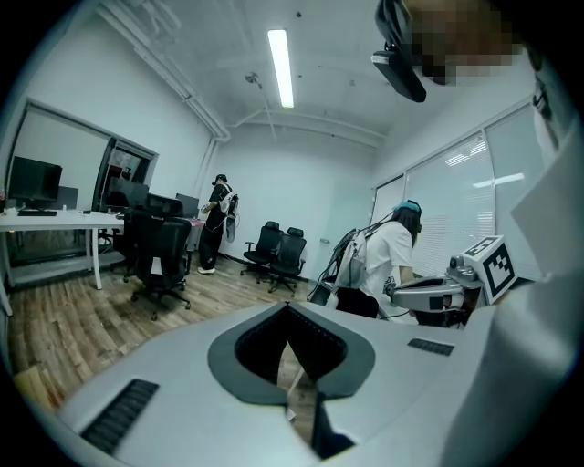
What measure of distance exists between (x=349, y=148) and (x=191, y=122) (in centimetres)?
339.3

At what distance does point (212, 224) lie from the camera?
6.800ft

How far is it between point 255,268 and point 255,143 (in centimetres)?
291.8

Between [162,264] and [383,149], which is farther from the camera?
[383,149]

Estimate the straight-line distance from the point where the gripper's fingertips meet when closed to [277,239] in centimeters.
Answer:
274.1

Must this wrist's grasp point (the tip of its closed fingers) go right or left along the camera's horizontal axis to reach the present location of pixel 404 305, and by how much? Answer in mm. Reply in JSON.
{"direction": "right", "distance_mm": 149}

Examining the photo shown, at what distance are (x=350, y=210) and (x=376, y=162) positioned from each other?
125.8 centimetres

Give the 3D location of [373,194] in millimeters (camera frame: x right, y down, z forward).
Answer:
(1747, -799, 2555)

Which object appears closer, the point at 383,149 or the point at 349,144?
the point at 383,149

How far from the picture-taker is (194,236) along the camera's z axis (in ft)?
9.747

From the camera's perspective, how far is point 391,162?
200.2 centimetres

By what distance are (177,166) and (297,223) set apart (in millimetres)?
2682

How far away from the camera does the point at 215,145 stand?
9.228ft

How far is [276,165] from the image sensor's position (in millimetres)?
2902

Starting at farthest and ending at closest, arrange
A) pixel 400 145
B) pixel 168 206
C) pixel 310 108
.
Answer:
pixel 310 108
pixel 400 145
pixel 168 206

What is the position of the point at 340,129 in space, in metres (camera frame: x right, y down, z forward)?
(1.129, -2.301, 2.514)

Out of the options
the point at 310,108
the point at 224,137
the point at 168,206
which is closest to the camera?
the point at 168,206

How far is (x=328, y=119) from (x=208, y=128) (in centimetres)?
257.0

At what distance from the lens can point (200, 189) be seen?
2837 millimetres

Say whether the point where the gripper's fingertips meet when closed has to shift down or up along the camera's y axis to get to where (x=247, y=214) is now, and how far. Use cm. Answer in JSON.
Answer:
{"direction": "up", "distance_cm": 46.2}

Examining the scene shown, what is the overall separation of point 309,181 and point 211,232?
217.6cm

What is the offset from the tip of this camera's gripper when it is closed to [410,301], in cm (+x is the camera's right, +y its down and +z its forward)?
(15.3, 3.8, 2.8)

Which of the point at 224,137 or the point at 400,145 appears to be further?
the point at 224,137

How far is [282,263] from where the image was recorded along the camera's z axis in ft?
8.575

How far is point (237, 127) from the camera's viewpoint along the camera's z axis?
2.928m

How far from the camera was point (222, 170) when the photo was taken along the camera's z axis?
298.5 centimetres

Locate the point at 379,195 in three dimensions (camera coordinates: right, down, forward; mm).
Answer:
(1776, -744, 2408)
